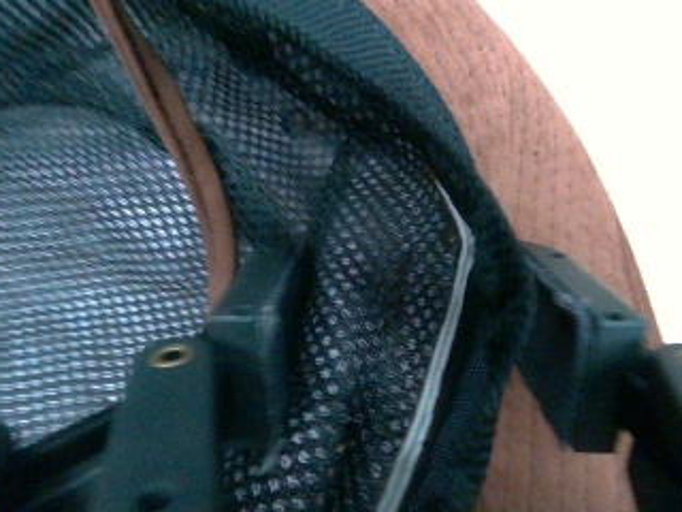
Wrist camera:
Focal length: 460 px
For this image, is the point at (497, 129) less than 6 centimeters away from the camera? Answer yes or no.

No.

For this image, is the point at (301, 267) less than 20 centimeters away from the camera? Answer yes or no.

Yes.

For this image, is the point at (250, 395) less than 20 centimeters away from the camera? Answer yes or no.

Yes.

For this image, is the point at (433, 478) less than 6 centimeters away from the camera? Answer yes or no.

No.

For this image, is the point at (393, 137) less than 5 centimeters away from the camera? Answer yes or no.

No.

